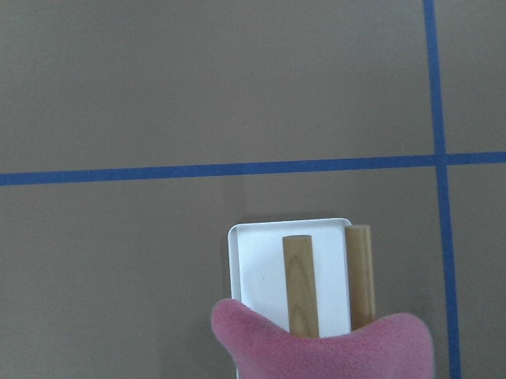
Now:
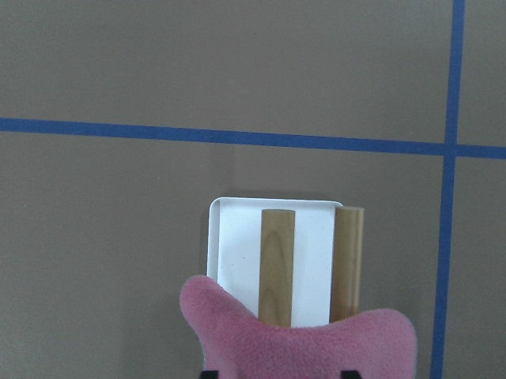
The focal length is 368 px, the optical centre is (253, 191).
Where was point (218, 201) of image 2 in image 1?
[235, 229]
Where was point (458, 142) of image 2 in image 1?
[447, 152]
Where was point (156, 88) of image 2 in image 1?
[168, 132]
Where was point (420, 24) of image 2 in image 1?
[399, 50]
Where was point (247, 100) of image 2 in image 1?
[252, 134]
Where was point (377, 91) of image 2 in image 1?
[368, 114]
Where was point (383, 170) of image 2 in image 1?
[382, 184]
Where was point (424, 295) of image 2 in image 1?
[434, 296]
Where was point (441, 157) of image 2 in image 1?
[433, 167]
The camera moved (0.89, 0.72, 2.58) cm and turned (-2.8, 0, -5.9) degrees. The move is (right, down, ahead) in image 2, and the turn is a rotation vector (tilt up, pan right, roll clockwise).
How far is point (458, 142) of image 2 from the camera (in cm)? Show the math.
Match in image 1: (447, 152)
Lens distortion: small
Corrected for the turn = (447, 152) rotated by (2.8, 0, 5.9) degrees = (452, 154)
Parallax in y = 154 - 142 = 12 px
Pixels from centre = 154 - 191 = -37 px
Depth = (focal length * move down - pixels from centre * move ahead) / parallax = (368 * 0.72 - (-37) * 2.58) / 12 = (264.96 - (-95.46)) / 12 = 360.42 / 12 = 30.0 cm
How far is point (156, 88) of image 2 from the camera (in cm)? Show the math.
Match in image 1: (168, 132)
Lens distortion: small
Corrected for the turn = (168, 132) rotated by (2.8, 0, 5.9) degrees = (175, 105)
Parallax in x = 175 - 156 = 19 px
Pixels from centre = 175 - 253 = -78 px
Depth = (focal length * move right - pixels from centre * move ahead) / parallax = (368 * 0.89 - (-78) * 2.58) / 19 = (327.52 - (-201.24)) / 19 = 528.76 / 19 = 27.8 cm
